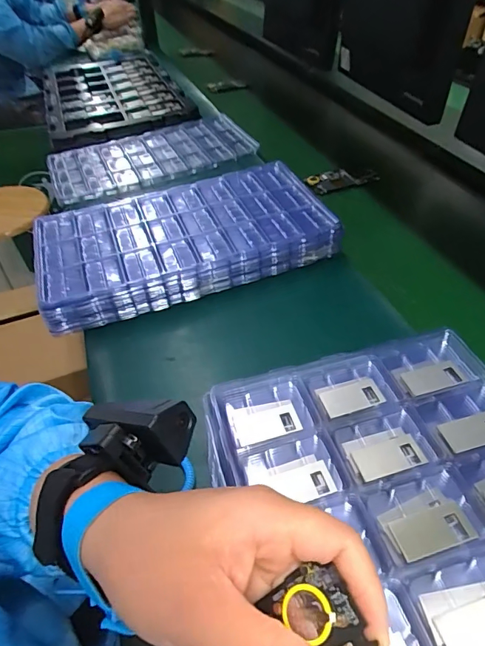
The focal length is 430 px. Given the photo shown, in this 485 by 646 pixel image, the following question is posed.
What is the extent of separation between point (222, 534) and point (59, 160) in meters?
0.85

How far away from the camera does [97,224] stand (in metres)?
0.62

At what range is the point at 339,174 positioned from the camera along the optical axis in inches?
30.28

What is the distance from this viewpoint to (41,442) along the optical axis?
0.857 ft

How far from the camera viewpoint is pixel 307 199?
0.62 meters

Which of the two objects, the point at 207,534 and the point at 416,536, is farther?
the point at 416,536

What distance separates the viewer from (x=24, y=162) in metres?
1.27

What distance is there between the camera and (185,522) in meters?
0.17

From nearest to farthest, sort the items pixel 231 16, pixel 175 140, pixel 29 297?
pixel 175 140
pixel 29 297
pixel 231 16

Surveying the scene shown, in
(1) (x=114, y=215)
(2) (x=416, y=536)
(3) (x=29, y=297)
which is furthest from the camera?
(3) (x=29, y=297)

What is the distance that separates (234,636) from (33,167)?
141.3 cm

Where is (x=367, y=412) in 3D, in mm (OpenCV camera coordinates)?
(87, 62, 302)

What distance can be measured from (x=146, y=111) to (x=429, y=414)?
933mm

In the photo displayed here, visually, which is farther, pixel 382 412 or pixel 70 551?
pixel 382 412

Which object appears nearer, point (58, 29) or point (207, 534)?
point (207, 534)

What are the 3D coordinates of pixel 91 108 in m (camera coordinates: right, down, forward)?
(-0.361, -0.512, 1.035)

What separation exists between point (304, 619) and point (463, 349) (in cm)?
24.2

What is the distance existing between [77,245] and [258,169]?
11.82 inches

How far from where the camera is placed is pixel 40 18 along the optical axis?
1301 mm

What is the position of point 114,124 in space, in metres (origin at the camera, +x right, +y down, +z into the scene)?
(-0.277, -0.431, 0.942)

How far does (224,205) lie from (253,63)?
33.84 inches

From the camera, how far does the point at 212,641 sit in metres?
0.15

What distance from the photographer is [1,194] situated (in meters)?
1.32
